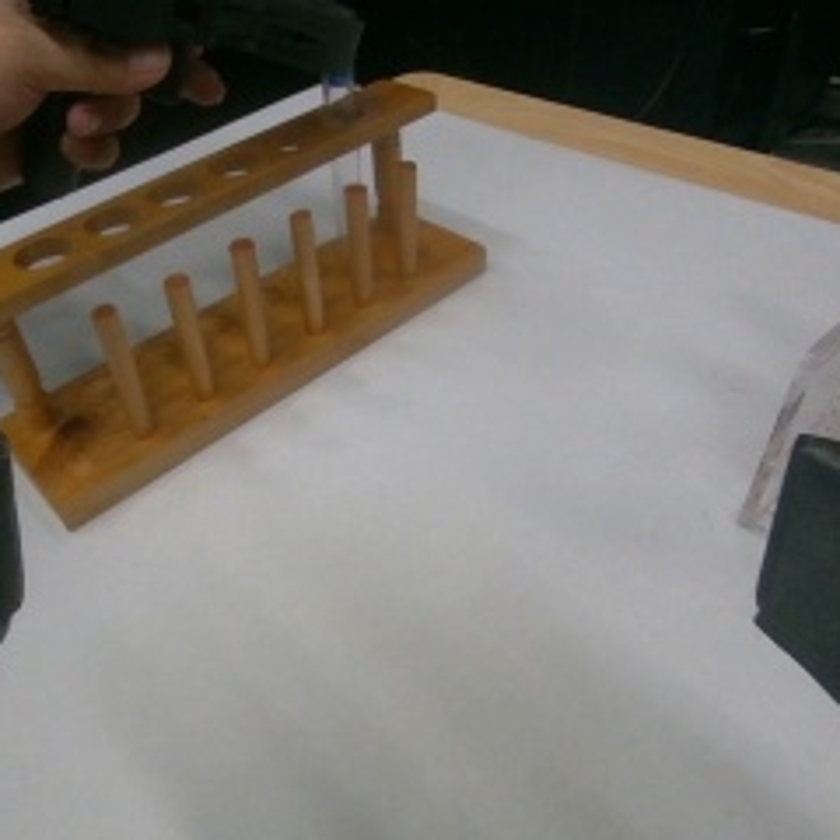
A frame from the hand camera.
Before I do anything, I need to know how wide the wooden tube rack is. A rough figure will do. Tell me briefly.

Maybe 10 centimetres.

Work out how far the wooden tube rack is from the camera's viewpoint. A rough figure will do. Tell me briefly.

I'd say 31 centimetres.

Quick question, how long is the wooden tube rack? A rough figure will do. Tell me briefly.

19 centimetres, roughly.

